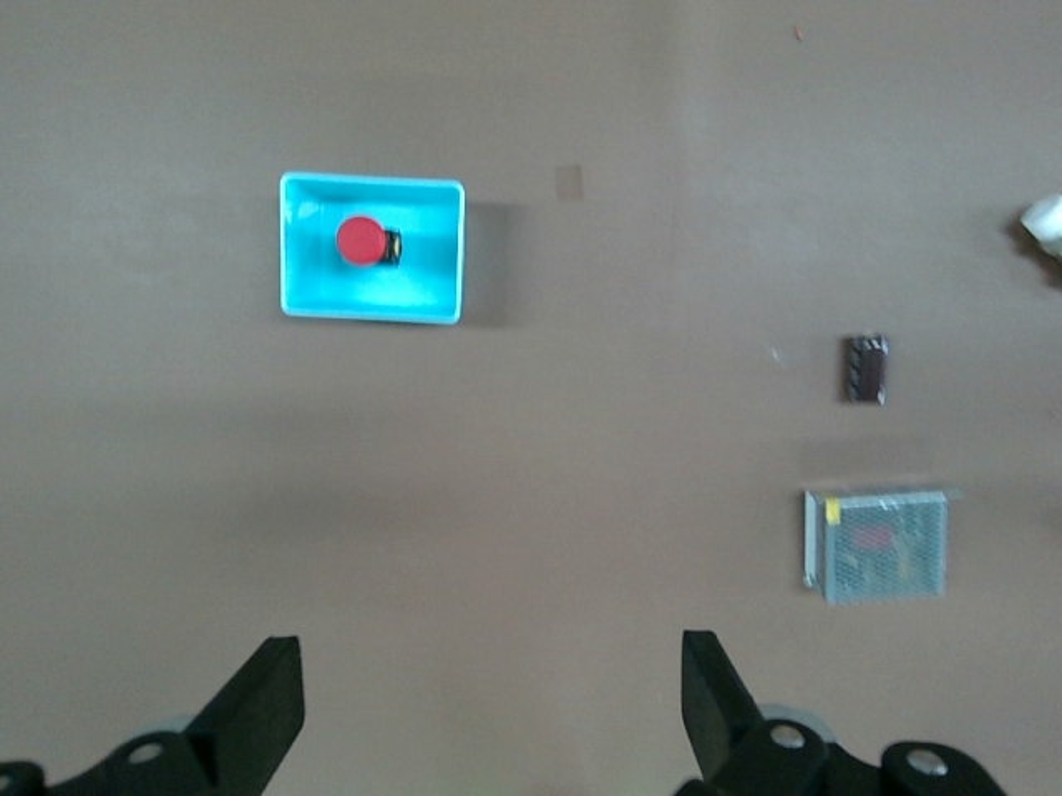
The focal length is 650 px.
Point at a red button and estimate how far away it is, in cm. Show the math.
Location: (359, 239)
Endpoints: (361, 216), (361, 266)
Apparent size = 266 - 216 = 50 px
Actual size ≈ 3.8 cm
Depth = focal length * actual size / apparent size = 650 * 3.8 / 50 = 49.4 cm
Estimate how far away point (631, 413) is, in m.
0.596
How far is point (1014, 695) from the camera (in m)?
0.649
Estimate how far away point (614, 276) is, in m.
0.573
